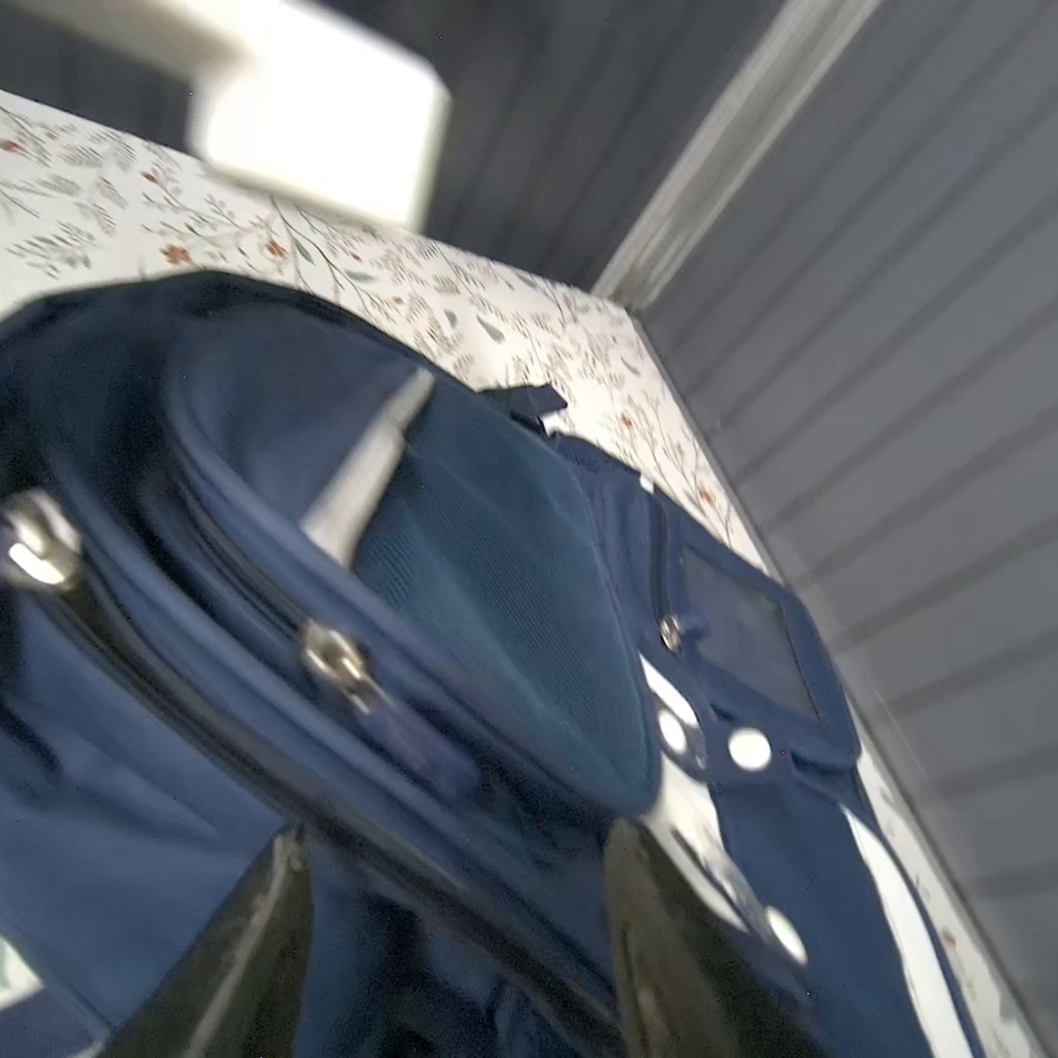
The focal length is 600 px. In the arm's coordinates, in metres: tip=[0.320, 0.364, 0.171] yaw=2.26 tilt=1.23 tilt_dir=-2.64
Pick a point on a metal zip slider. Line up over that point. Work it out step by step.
Metal zip slider: at (40, 549)
Going straight down, the gripper lands at: (241, 973)
Gap right in the image ≈ -0.077 m
Gap up in the image ≈ 0.042 m
Image right, in the arm's axes = (cos(yaw), sin(yaw)) = (cos(2.26), sin(2.26)) = (-0.636, 0.772)
Image up, in the arm's axes = (-sin(yaw), cos(yaw)) = (-0.772, -0.636)
Move = gap right · image right + gap up · image up = -0.077 · (-0.636, 0.772) + 0.042 · (-0.772, -0.636) = (0.017, -0.086) m
Target = tip + move = (0.320, 0.364) + (0.017, -0.086) = (0.337, 0.278) m
Distance to move = √(0.017² + (-0.086)²) = 0.088 m
Lined up already (within 0.02 m)? 0.088 ≥ 0.02, so no
